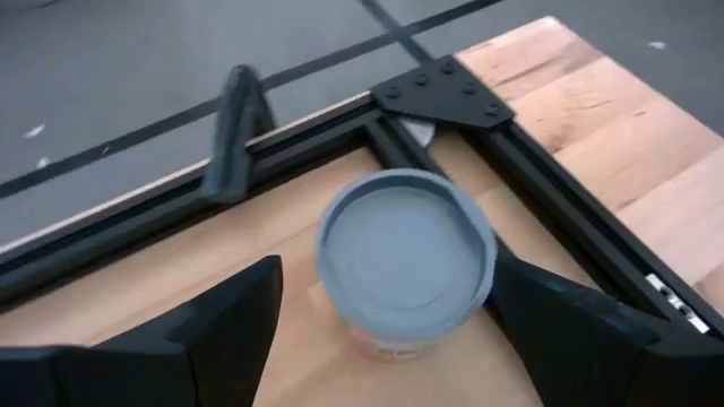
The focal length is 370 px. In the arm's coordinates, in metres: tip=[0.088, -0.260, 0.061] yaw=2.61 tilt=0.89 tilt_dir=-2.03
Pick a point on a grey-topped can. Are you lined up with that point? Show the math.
Grey-topped can: pixel (404, 259)
Going straight down, the gripper lands at: (396, 297)
Error right in the picture ≈ 0.003 m
Error up in the picture ≈ 0.015 m
Picture right, in the arm's axes = (cos(yaw), sin(yaw)) = (cos(2.61), sin(2.61)) = (-0.862, 0.507)
Picture up, in the arm's axes = (-sin(yaw), cos(yaw)) = (-0.507, -0.862)
Move = error right × picture right + error up × picture up = 0.003 × (-0.862, 0.507) + 0.015 × (-0.507, -0.862) = (-0.010, -0.011) m
New position = tip + move = (0.088, -0.260) + (-0.010, -0.011) = (0.078, -0.271) m
Length of the move = √((-0.010)² + (-0.011)²) = 0.015 m
Lined up (within 0.02 m)? 0.015 < 0.02, so yes
